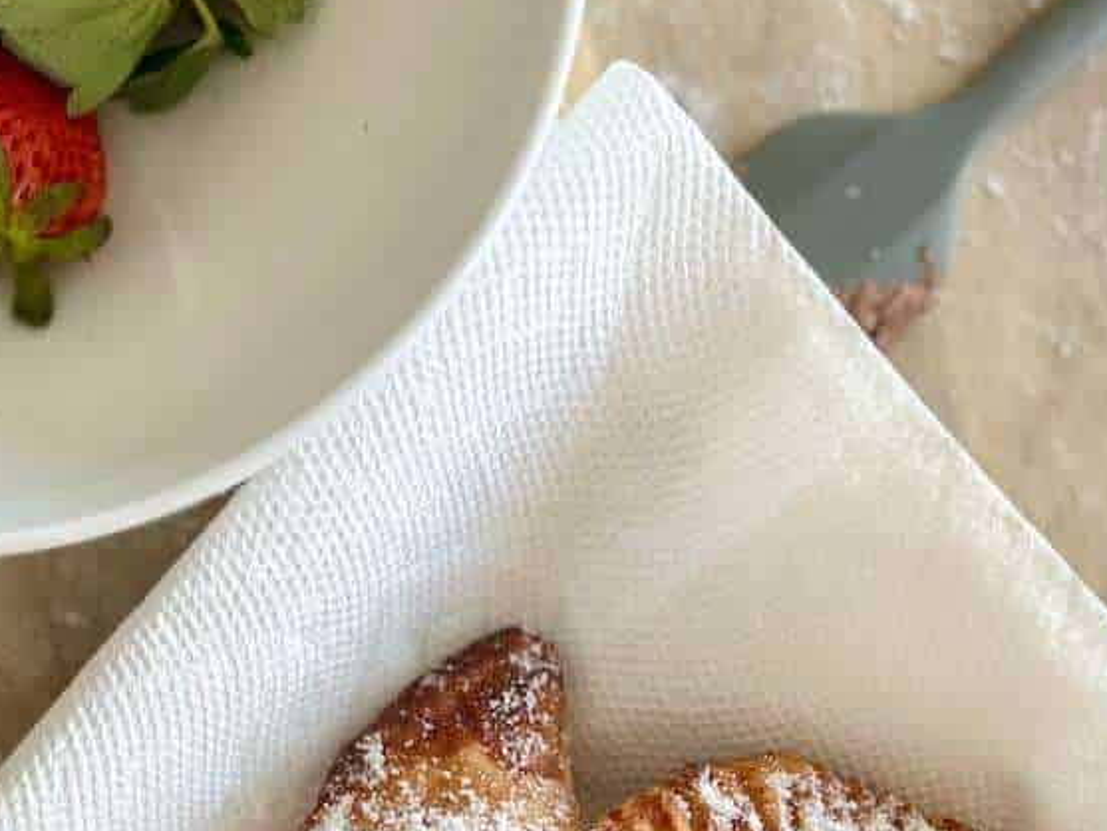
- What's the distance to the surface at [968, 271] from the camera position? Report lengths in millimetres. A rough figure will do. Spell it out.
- five hundred ninety-one millimetres
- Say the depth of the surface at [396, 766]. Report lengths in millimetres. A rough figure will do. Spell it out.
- five hundred fifty millimetres
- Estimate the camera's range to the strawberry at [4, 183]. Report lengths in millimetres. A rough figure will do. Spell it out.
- five hundred twenty-two millimetres
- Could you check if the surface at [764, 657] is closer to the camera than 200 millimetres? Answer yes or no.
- no
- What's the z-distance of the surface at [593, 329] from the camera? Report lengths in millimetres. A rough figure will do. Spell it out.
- five hundred fifty-six millimetres
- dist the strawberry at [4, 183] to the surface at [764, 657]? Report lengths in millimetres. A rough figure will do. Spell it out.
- one hundred forty-four millimetres
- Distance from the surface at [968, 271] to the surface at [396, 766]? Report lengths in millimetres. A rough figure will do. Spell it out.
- one hundred thirty-six millimetres
